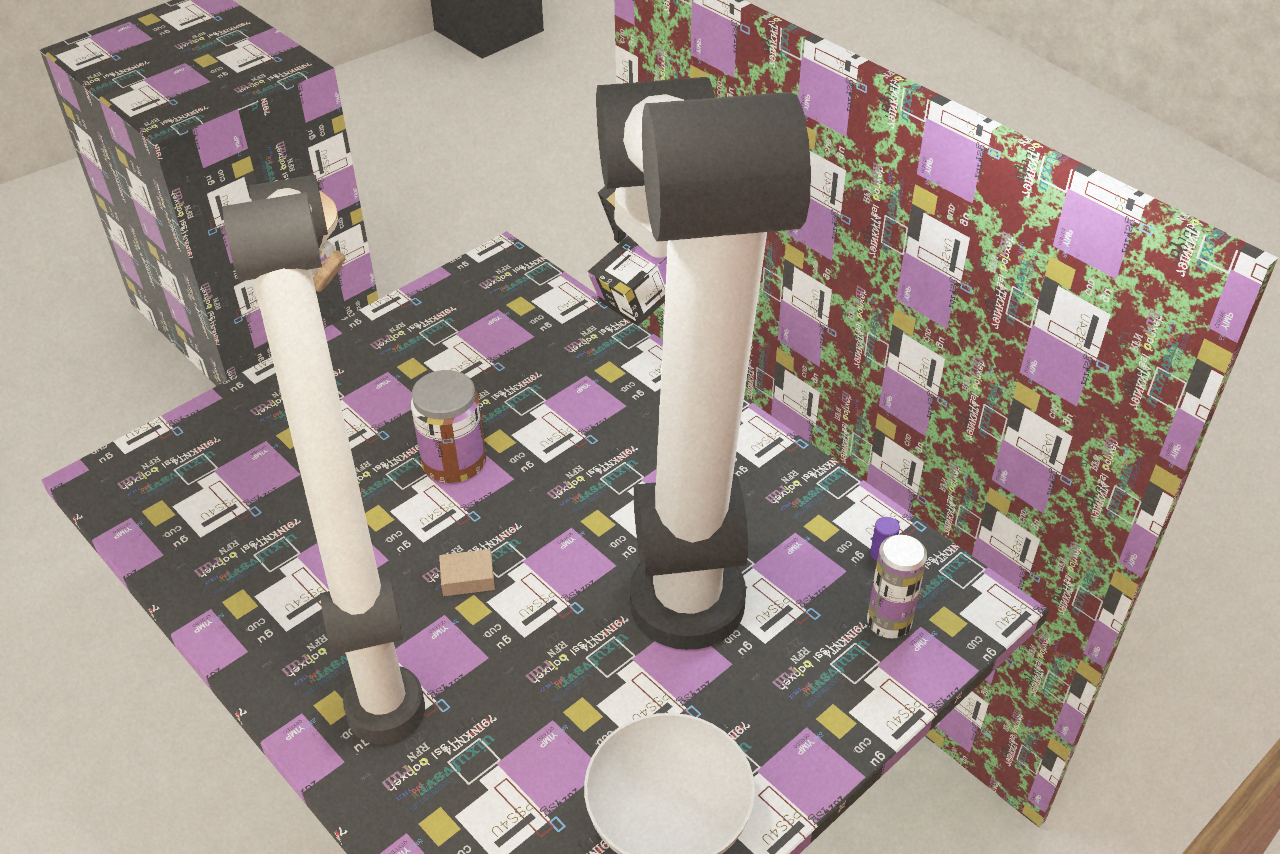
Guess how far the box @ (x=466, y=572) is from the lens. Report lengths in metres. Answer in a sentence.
The box @ (x=466, y=572) sits 1.62 m from the camera.
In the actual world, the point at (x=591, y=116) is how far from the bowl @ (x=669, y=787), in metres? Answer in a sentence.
The distance of the point at (x=591, y=116) from the bowl @ (x=669, y=787) is about 2.81 m.
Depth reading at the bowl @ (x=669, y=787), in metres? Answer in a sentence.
In this image, the depth of the bowl @ (x=669, y=787) is roughly 1.43 m.
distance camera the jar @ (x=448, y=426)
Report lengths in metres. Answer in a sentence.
Measured from the camera, the jar @ (x=448, y=426) is 1.68 m away.
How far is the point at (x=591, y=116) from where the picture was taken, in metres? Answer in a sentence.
The point at (x=591, y=116) is at a depth of 3.93 m.
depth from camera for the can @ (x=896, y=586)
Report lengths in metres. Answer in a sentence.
Looking through the camera, the can @ (x=896, y=586) is about 1.50 m away.
